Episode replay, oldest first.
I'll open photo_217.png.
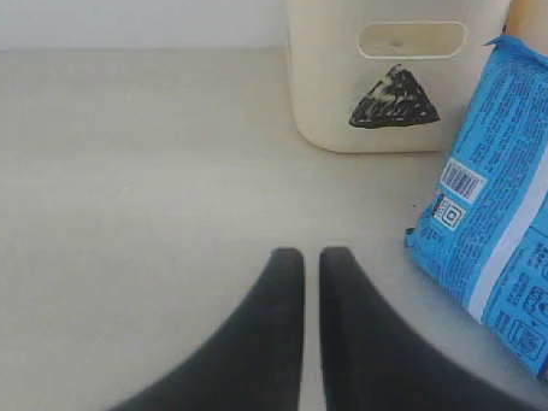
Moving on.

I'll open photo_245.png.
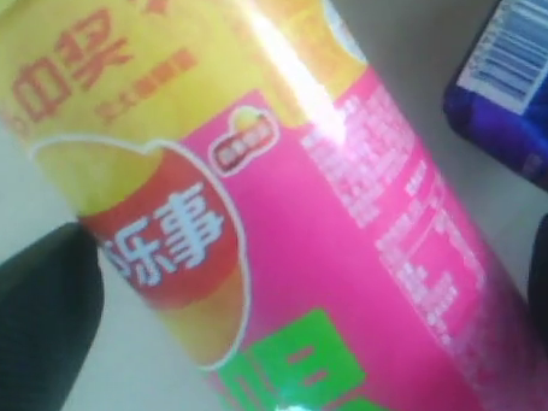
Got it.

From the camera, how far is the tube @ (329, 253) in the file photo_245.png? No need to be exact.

8 centimeters

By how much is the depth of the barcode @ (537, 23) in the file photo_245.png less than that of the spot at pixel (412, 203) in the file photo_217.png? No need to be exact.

34 centimeters

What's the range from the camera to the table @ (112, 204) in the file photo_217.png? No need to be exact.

45 centimeters

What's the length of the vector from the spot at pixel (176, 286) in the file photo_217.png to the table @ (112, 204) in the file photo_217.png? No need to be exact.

10 centimeters

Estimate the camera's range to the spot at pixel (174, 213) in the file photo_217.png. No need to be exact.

44 centimeters

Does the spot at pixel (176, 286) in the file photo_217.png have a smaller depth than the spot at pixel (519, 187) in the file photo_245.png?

nope

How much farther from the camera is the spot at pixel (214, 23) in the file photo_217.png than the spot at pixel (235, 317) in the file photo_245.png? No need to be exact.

57 centimeters

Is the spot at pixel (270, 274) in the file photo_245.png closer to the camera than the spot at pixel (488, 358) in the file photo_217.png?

yep

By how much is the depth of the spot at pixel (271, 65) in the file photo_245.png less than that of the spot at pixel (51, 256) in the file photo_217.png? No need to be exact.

32 centimeters

